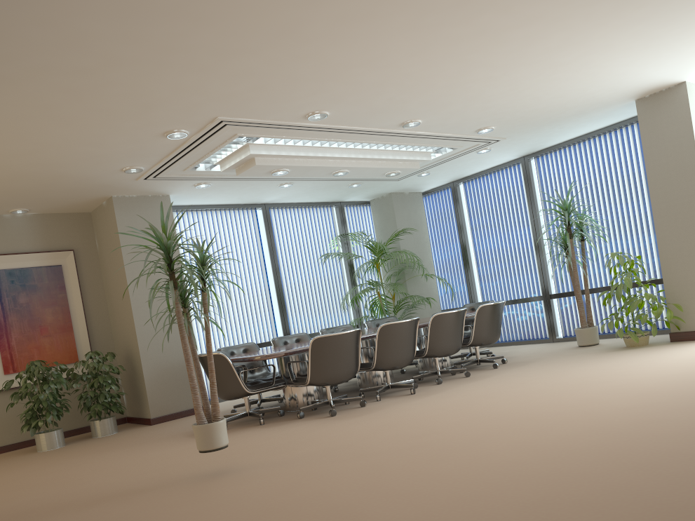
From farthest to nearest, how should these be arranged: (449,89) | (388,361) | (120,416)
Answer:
(120,416) > (388,361) > (449,89)

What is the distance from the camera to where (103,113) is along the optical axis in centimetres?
541

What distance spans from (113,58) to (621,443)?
13.7ft

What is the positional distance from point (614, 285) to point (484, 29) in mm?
4151

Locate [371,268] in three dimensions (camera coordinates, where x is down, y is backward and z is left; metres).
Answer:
(0.15, -11.78, -0.45)

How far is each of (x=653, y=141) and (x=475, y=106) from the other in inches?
97.1

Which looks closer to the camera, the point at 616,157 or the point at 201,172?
the point at 201,172

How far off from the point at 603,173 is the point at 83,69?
7.34 metres

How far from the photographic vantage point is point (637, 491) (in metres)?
2.76

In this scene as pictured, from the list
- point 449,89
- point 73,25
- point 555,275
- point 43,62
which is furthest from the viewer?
point 555,275

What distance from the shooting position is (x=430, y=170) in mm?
9996

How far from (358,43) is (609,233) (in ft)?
19.5

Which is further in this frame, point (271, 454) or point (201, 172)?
point (201, 172)

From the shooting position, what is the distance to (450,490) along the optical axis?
323cm

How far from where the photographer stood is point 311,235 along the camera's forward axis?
11028 millimetres

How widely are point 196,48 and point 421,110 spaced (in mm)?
2968

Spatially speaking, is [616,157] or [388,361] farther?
[616,157]

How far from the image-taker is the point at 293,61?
502 centimetres

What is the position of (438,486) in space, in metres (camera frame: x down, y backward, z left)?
(1.26, -3.32, -0.51)

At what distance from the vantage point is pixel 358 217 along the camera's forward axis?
38.9ft

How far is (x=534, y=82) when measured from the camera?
21.5ft

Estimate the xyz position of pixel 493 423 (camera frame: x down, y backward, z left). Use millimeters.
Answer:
(1264, -4691, -1132)

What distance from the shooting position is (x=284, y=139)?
7.23 m
